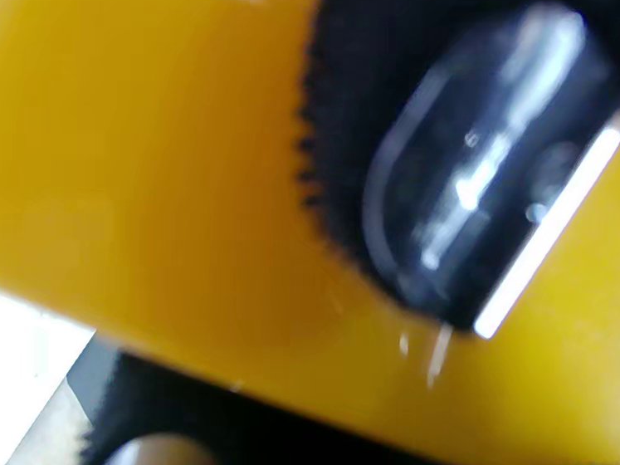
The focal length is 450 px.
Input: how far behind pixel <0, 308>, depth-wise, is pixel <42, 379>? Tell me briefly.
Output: Pixel <42, 379> is farther by 6.3 inches.
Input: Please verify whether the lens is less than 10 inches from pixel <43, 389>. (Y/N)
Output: N
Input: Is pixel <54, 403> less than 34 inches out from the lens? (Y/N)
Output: Y
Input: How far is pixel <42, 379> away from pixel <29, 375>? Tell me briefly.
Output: I'd say 1.5 inches.
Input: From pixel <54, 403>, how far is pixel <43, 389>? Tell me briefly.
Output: It's about 2.5 inches.
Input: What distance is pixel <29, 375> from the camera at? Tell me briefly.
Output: About 18.5 inches from the camera.
